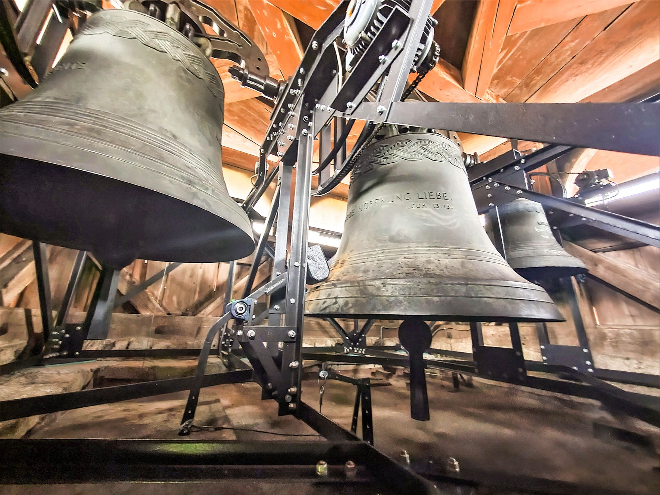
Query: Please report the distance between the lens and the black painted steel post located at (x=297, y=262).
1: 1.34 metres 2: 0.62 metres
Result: 1
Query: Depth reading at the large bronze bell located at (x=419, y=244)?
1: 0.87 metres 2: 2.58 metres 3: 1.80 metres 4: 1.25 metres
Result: 4
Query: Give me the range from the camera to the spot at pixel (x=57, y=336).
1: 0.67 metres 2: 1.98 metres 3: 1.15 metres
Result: 2
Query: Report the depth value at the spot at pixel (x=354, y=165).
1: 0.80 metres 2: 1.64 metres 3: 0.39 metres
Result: 2
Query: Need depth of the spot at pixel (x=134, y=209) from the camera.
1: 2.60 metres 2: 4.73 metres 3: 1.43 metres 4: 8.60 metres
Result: 3
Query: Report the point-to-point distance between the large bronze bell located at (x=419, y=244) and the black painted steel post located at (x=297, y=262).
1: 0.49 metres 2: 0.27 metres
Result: 1
